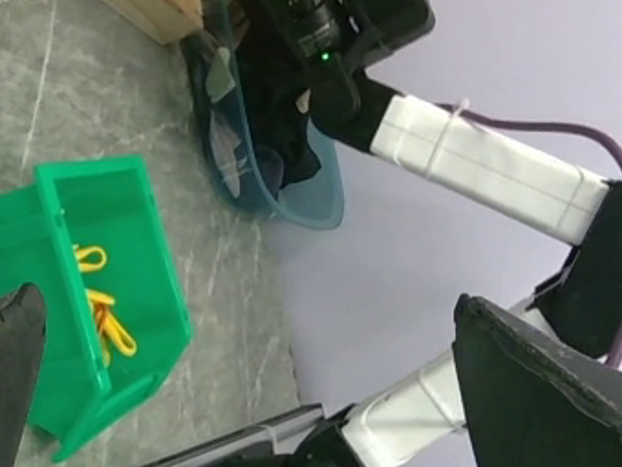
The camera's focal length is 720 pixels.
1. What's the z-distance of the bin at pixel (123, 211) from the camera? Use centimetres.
52.2 centimetres.
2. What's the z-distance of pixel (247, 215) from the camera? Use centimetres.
87.2 centimetres.
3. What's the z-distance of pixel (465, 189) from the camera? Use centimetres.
56.6 centimetres.
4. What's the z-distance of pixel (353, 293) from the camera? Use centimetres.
96.2 centimetres.
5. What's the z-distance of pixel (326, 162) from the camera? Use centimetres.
96.5 centimetres.
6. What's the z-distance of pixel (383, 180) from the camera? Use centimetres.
96.1 centimetres.
